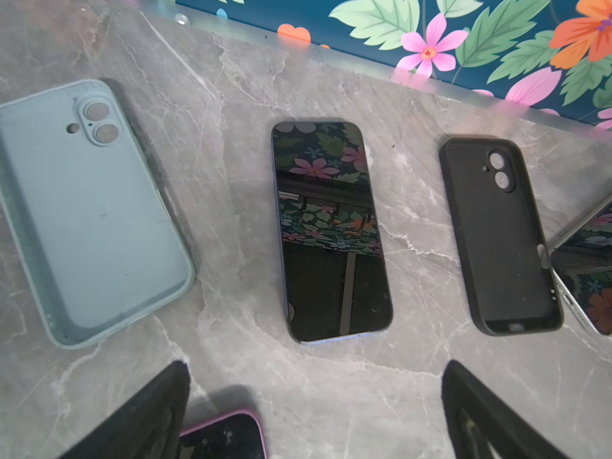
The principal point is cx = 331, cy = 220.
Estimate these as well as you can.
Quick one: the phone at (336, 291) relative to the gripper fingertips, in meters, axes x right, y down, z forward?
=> 0.014, -0.010, 0.082
